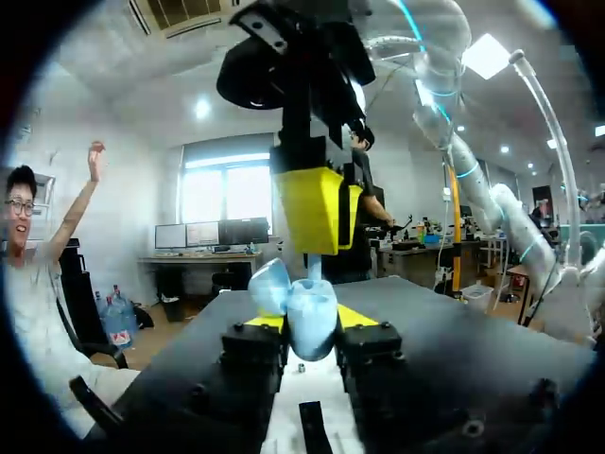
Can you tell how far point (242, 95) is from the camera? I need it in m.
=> Roughly 0.118 m from the viewpoint.
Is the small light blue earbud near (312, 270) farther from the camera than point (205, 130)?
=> nope
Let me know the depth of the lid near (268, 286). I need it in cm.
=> The depth is 9.6 cm.
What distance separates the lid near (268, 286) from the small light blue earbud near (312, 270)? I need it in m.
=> About 0.024 m apart.
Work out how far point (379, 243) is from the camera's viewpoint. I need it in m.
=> 1.860 m.
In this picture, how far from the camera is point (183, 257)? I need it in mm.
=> Estimated at 1965 mm.
